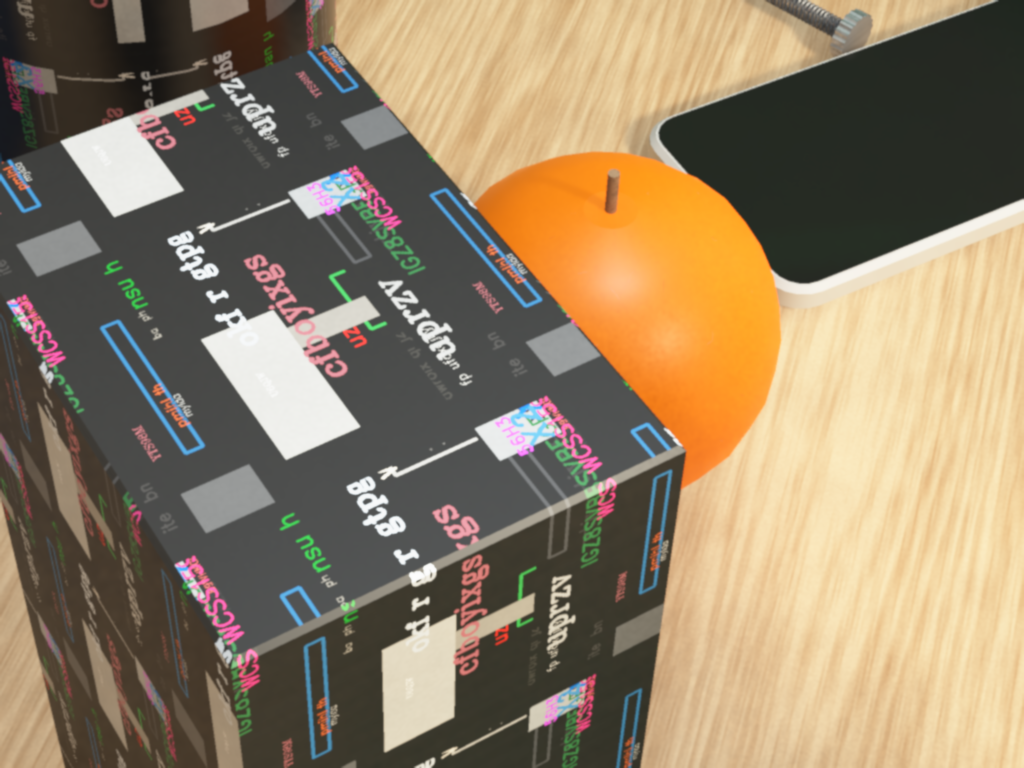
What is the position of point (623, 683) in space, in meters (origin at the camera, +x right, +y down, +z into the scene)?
(0.016, 0.043, 0.309)

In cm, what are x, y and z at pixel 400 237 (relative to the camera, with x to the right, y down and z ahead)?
(-1.6, -2.0, 29.7)

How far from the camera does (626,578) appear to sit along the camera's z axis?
0.946ft

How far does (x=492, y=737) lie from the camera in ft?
0.978

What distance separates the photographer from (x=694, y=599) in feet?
1.516

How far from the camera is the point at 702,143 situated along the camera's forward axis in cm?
54.7

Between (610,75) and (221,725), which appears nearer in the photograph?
(221,725)

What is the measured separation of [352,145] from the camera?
1.016 ft

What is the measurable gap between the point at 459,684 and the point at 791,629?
0.188 metres

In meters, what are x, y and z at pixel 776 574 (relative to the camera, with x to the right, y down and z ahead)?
(0.058, 0.042, 0.467)

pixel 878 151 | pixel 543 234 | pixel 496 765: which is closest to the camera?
pixel 496 765

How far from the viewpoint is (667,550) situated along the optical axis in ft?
0.950

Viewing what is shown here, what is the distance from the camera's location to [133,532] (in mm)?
269

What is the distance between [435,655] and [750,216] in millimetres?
276

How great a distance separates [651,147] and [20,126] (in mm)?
176

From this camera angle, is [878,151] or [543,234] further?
[878,151]

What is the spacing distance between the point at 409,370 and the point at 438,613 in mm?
34

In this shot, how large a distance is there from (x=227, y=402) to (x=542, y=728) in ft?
0.225

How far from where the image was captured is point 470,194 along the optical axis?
0.544 m

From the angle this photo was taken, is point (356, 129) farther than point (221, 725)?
Yes

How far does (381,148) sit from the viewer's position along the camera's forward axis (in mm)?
309

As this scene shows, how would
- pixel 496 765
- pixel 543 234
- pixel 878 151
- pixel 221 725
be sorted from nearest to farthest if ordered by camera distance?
pixel 221 725 → pixel 496 765 → pixel 543 234 → pixel 878 151

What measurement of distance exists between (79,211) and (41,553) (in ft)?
0.219
